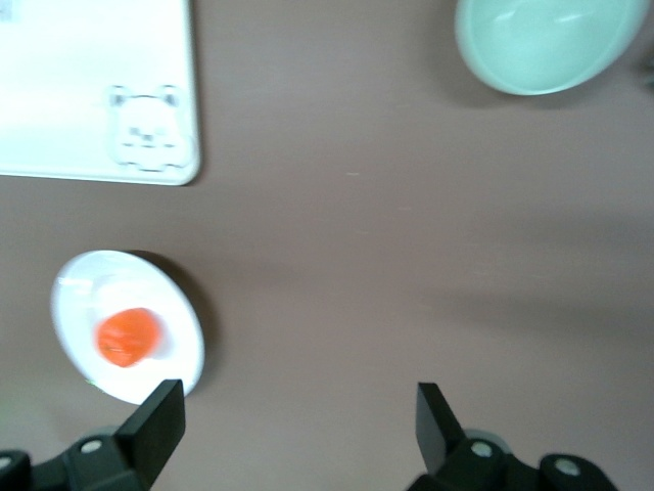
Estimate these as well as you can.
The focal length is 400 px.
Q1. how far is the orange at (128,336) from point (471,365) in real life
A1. around 413 millimeters

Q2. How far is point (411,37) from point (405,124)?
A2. around 78 millimeters

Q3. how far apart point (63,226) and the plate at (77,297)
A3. around 99 millimeters

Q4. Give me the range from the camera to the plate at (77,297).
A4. around 539 millimeters

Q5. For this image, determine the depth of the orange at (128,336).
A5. around 489 millimeters

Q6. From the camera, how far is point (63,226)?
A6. around 543 millimeters

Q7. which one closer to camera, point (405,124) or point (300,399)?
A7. point (405,124)

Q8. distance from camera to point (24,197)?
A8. around 548 millimeters

